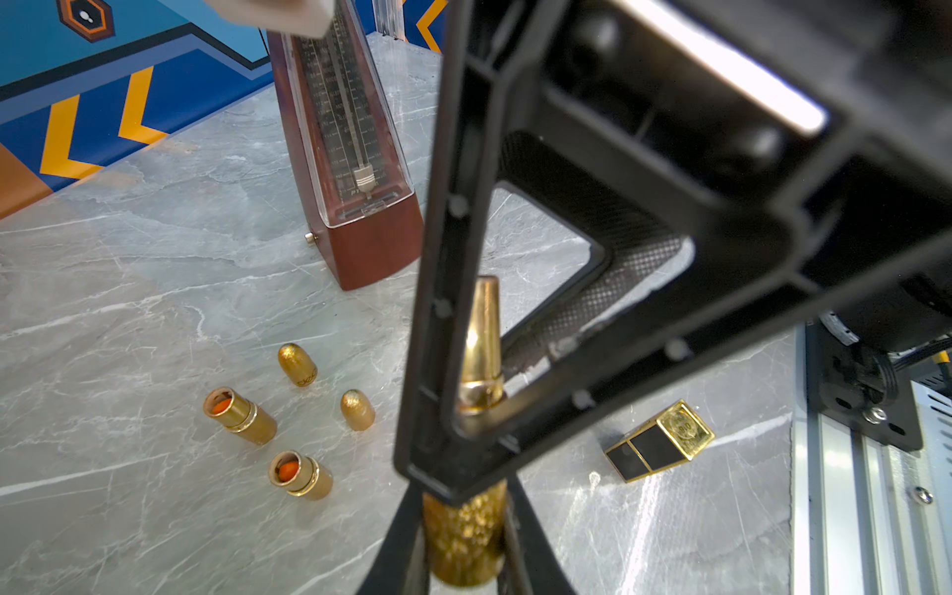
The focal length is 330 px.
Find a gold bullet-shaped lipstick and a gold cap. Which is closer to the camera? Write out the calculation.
Gold bullet-shaped lipstick: at (242, 418), depth ≈ 20.2 cm
Gold cap: at (295, 362), depth ≈ 23.6 cm
Comparison: 20.2 < 23.6
Closer: gold bullet-shaped lipstick
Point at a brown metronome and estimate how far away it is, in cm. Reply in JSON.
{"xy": [355, 189], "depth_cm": 25.8}
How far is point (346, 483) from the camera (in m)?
0.223
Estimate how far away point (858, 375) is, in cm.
27.0
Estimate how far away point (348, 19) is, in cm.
19.5
